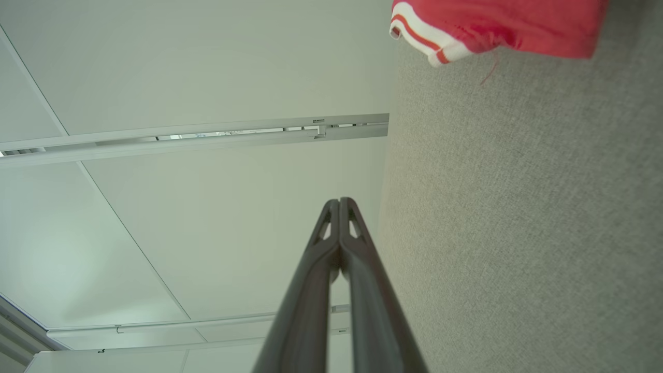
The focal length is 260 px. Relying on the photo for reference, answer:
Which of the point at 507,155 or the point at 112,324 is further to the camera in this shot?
the point at 112,324

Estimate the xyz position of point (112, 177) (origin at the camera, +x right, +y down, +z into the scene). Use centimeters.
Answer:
(-72.0, -2.2, 82.1)

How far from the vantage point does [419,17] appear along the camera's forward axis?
0.140 m

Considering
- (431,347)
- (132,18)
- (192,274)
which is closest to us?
(431,347)

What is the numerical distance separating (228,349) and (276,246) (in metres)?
0.766

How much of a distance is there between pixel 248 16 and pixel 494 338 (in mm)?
761

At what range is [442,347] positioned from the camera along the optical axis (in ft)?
0.893

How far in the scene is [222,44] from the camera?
2.135 ft

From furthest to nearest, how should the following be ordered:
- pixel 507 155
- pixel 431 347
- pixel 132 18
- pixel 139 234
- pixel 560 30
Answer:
pixel 139 234
pixel 132 18
pixel 431 347
pixel 507 155
pixel 560 30

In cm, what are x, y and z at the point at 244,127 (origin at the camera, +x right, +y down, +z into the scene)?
(-26.2, -17.5, 77.2)

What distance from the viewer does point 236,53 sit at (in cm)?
66.6

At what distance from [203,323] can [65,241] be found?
732 mm

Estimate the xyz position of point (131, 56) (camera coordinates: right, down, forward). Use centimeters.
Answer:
(-52.3, -33.7, 64.9)

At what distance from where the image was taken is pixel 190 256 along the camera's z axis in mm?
1045

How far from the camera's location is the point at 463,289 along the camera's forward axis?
0.757 ft

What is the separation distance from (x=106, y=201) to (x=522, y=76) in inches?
44.86

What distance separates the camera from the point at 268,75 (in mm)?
704

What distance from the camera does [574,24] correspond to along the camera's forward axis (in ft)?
0.290

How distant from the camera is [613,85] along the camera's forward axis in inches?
4.05

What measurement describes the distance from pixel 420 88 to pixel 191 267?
3.766 feet

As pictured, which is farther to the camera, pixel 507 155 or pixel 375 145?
pixel 375 145

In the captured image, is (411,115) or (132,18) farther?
(132,18)

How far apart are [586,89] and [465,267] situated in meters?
0.160
